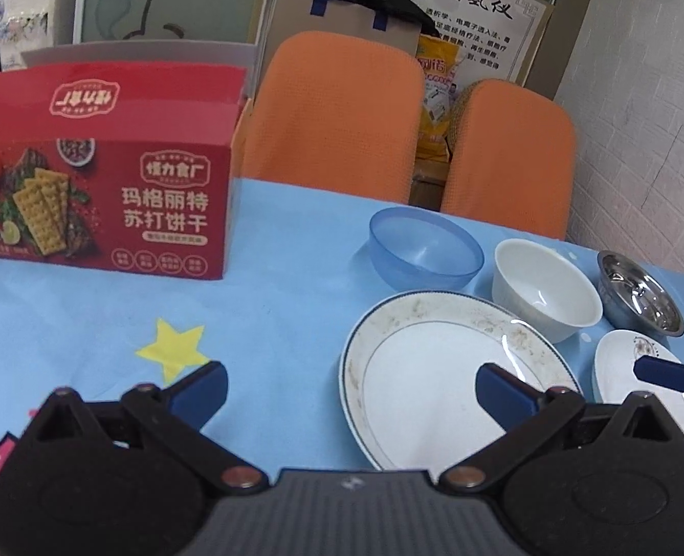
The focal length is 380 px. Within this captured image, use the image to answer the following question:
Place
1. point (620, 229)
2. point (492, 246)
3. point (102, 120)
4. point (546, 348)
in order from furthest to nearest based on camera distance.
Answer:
point (620, 229), point (492, 246), point (546, 348), point (102, 120)

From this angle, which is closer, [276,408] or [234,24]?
[276,408]

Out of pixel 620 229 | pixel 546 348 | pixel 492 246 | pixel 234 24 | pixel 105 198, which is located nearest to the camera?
pixel 105 198

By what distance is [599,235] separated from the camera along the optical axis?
0.892 m

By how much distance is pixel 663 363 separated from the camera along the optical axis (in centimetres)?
17.8

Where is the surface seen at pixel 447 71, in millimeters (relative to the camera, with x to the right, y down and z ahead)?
(329, -652, 1048)

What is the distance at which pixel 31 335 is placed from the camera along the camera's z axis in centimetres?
19.0

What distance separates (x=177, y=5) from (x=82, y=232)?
118.0 cm

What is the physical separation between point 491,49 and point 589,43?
14.04 inches

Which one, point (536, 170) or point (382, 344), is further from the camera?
point (536, 170)

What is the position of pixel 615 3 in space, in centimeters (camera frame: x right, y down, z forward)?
(85.6, -87.1, 72.2)

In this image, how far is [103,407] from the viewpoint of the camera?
83mm

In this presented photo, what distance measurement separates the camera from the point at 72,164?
0.637 ft

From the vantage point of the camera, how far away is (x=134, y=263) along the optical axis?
0.825 ft

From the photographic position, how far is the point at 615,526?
38mm

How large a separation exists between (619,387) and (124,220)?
1.383ft

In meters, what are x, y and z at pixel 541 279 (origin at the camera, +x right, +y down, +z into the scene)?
(0.193, 0.002, 0.335)

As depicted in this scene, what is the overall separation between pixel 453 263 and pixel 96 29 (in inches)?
57.39

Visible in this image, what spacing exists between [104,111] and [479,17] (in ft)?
3.999

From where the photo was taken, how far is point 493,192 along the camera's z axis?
0.845m

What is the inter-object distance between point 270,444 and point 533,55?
4.570 ft

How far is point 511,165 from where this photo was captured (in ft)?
2.700

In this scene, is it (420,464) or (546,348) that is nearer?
(420,464)
